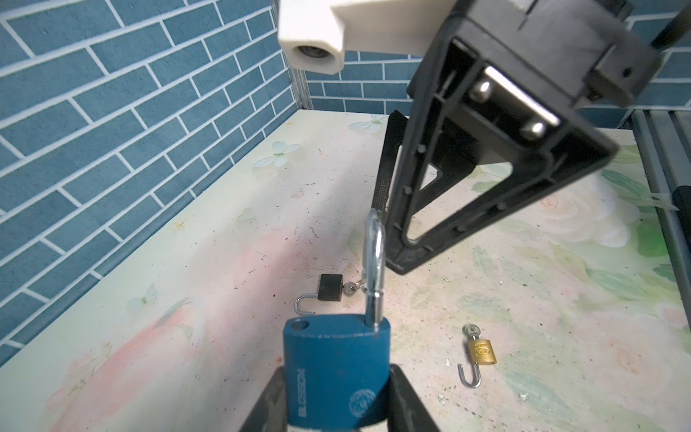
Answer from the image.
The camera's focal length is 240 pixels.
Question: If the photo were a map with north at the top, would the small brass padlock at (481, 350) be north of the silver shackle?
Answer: No

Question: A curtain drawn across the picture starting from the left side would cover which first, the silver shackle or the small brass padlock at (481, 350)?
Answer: The silver shackle

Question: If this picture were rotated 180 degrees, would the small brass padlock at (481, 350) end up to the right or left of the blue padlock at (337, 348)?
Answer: Left

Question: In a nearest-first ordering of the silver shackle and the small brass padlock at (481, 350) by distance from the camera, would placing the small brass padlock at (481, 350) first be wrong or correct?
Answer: Wrong

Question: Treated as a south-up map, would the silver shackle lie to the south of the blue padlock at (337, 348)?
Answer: Yes

